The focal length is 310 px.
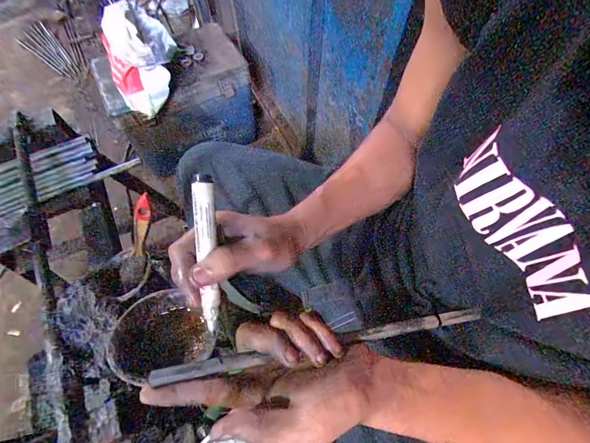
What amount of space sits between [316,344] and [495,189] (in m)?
0.179

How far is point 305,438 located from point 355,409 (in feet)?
0.130

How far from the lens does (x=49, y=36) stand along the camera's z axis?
1.712 metres

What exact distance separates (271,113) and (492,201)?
128.5 cm

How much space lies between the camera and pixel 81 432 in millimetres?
332

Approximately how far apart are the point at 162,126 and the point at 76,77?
120.7 centimetres

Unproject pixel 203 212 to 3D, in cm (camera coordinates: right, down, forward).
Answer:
(-7.1, -0.7, 24.1)

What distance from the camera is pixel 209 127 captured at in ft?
4.030

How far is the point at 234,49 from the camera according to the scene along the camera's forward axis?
1.163 metres

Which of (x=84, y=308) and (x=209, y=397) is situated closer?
(x=209, y=397)

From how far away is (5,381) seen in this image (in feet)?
3.244

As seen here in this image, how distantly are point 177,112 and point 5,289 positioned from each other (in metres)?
0.861

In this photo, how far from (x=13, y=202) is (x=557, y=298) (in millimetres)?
730

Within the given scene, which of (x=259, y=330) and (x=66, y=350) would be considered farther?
(x=66, y=350)

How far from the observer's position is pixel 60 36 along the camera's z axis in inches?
68.50

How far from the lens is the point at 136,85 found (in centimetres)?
97.0

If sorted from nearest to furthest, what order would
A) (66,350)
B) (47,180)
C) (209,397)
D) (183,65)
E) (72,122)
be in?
(209,397)
(66,350)
(47,180)
(183,65)
(72,122)

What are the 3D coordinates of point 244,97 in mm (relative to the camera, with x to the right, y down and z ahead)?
(-195, -479, 1203)

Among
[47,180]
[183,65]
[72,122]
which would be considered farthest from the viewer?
[72,122]

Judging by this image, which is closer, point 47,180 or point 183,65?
point 47,180

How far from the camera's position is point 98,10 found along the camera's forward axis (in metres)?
2.010

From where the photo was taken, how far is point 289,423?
0.203m

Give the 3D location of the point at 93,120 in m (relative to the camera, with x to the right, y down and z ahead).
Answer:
(-1.043, -0.521, 1.608)
